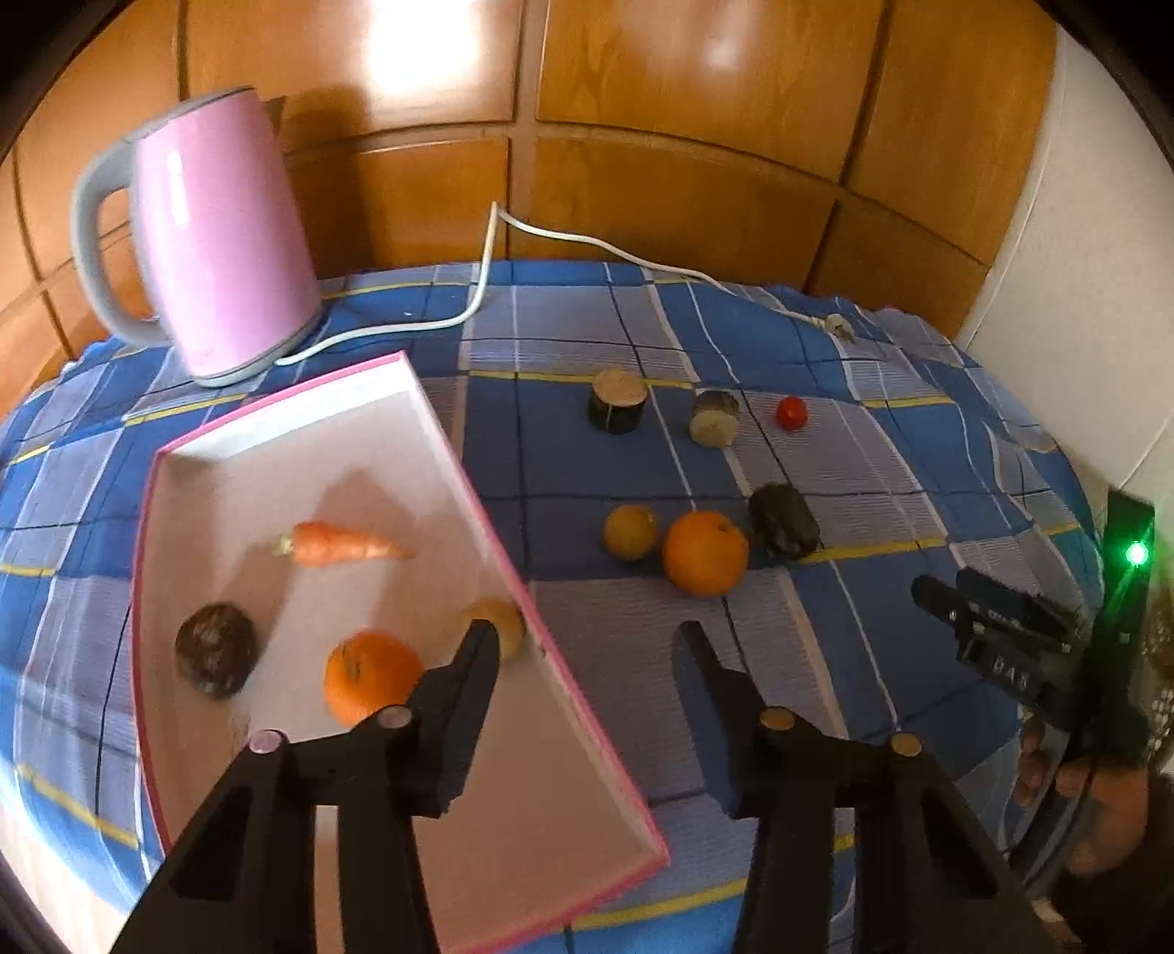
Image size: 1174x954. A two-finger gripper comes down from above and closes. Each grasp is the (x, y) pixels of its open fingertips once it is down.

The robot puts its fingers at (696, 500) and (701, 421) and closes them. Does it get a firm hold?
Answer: No

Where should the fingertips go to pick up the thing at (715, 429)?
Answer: [[674, 416], [743, 436]]

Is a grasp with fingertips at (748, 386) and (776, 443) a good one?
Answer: No

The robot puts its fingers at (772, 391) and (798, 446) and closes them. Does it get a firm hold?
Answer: Yes

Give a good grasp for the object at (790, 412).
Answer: [[763, 403], [815, 434]]

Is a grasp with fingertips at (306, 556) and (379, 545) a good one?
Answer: No

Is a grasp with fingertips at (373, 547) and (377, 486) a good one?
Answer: No

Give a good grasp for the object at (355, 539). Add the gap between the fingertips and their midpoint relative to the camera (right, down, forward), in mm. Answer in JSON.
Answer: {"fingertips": [[338, 586], [346, 518]], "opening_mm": 39, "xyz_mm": [-116, 19, 194]}

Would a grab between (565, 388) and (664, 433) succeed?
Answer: Yes

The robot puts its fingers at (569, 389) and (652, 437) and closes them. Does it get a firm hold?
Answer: Yes

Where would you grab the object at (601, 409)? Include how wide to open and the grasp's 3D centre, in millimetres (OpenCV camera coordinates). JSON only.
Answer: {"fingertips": [[572, 398], [657, 417]], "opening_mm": 55, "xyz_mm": [20, -66, 282]}

